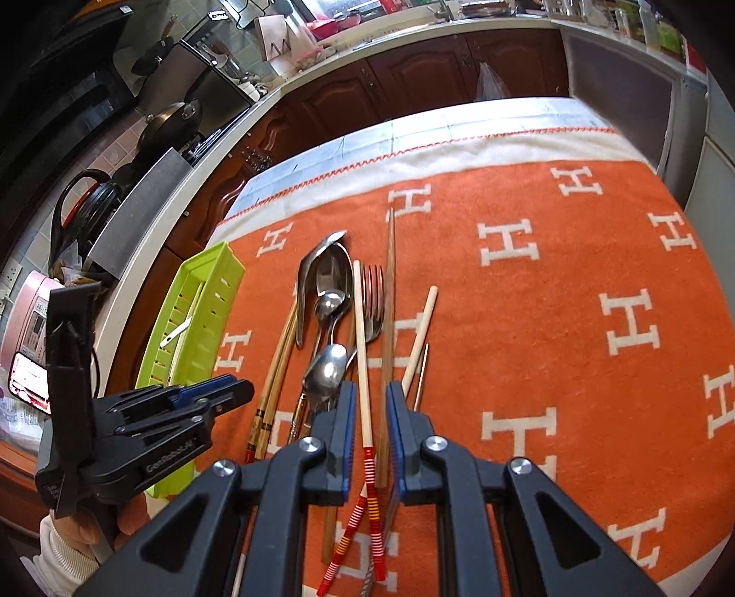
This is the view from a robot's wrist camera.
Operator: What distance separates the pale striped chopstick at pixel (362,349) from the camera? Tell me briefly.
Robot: 19.6 cm from the camera.
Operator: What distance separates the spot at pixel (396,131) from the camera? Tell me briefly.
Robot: 36.3 cm from the camera.
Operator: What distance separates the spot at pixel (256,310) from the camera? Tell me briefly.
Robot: 28.1 cm from the camera.
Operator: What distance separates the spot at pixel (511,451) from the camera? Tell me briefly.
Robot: 13.1 cm from the camera.
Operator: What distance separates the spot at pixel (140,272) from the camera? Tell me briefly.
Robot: 37.9 cm from the camera.
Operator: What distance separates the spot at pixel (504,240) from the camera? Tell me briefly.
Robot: 19.7 cm from the camera.
